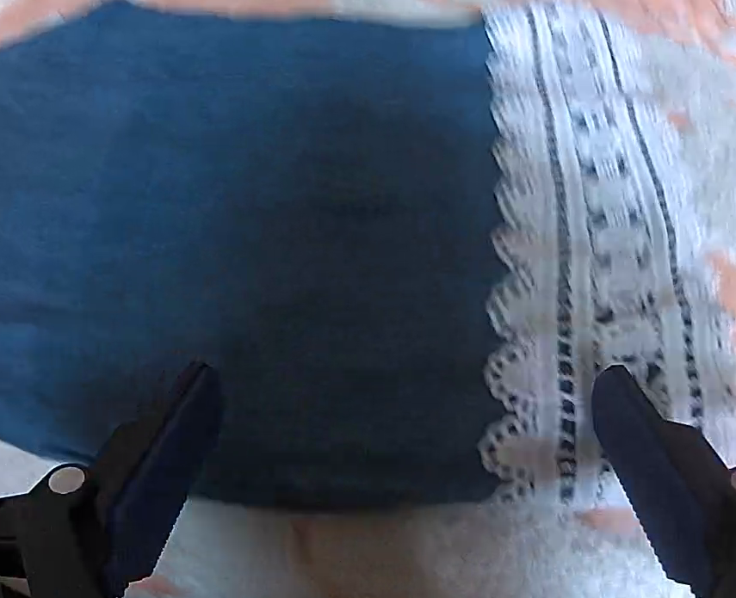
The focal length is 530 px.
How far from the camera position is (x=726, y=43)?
23.8cm

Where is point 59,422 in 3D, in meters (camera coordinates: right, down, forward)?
(-0.082, 0.035, 0.122)

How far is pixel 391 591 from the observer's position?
0.118 metres

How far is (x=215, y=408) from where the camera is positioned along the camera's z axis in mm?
106

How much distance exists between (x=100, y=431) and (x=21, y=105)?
0.168 m

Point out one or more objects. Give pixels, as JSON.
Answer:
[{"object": "white lace hem", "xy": [585, 252]}]

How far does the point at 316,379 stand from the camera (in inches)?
4.99

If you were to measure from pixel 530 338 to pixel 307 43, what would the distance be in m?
0.157

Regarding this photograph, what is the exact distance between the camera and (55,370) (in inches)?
5.07

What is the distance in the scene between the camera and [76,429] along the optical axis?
121 mm

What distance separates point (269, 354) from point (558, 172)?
9.9 centimetres

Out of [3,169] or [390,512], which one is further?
[3,169]

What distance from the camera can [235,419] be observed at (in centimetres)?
12.3

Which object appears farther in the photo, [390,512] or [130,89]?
[130,89]

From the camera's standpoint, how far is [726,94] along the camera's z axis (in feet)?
0.676

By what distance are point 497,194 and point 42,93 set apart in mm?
206

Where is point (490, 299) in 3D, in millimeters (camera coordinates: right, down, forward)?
(31, 0, 133)

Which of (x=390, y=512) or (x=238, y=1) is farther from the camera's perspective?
(x=238, y=1)
